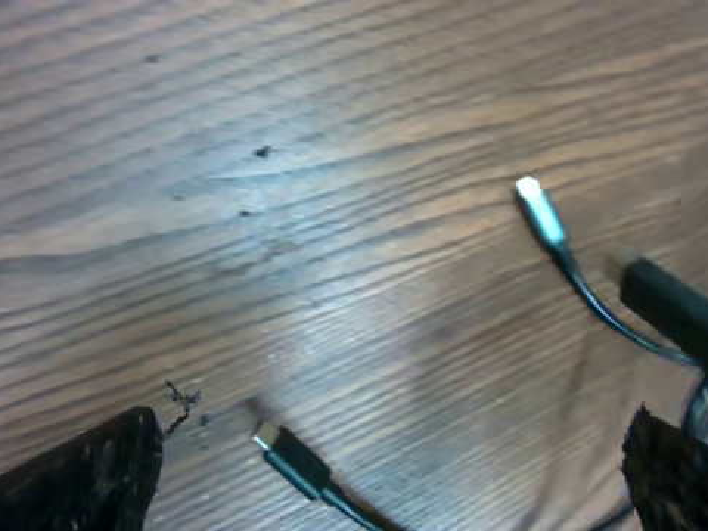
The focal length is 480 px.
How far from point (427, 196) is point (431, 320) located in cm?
4.8

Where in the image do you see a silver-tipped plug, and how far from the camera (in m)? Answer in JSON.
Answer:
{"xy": [537, 210], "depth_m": 0.195}

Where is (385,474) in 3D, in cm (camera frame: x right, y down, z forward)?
(1.2, 7.6, 17.2)

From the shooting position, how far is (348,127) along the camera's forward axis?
0.179 metres

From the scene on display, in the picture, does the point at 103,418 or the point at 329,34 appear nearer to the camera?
the point at 103,418

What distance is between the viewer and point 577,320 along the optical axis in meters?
0.198

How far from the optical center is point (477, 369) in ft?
0.605

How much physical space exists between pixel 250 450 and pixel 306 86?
128mm

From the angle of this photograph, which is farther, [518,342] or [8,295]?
[518,342]

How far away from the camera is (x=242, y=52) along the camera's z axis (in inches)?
6.76

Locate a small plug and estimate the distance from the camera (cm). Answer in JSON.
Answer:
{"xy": [288, 452], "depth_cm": 16.4}

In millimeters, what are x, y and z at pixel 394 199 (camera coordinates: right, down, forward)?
(16, -25, 181)

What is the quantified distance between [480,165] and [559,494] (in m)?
0.140

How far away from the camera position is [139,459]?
9.2 cm

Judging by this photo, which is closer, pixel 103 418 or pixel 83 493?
pixel 83 493

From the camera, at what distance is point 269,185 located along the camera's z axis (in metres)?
0.170

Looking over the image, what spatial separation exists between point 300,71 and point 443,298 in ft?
0.326

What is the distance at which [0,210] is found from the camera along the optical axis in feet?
0.495

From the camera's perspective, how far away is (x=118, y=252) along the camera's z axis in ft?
0.517
